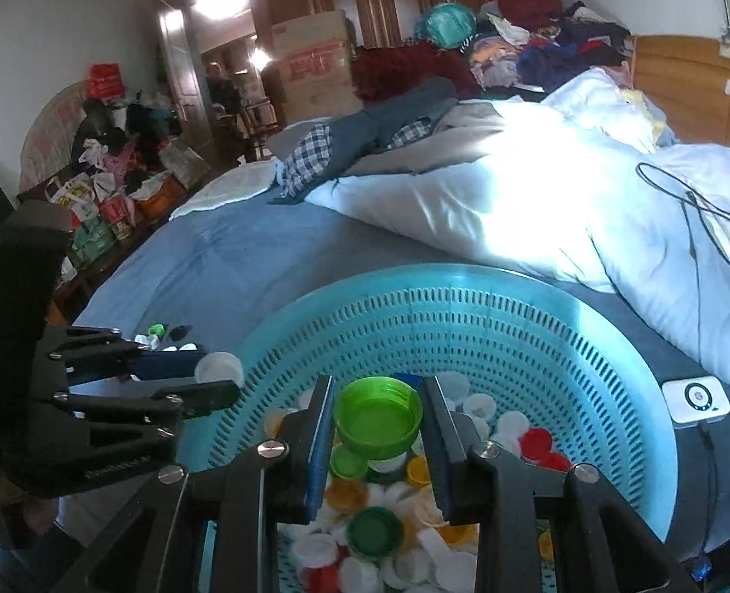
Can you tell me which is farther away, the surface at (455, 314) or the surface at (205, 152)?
surface at (205, 152)
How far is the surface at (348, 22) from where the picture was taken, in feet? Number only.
4.7
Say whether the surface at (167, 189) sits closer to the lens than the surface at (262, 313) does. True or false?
false
